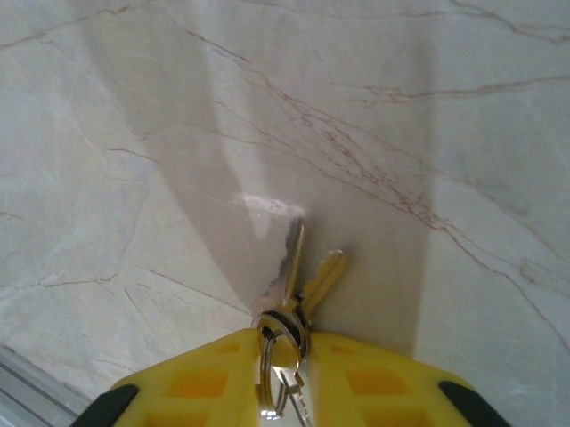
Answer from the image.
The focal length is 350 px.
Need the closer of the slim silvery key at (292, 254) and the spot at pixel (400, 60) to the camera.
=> The nearer one is the spot at pixel (400, 60).
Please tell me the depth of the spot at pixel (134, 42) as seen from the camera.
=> Maybe 8.3 cm.
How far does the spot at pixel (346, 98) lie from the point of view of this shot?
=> Roughly 6.6 cm.
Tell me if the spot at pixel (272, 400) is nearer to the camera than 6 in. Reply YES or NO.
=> YES.
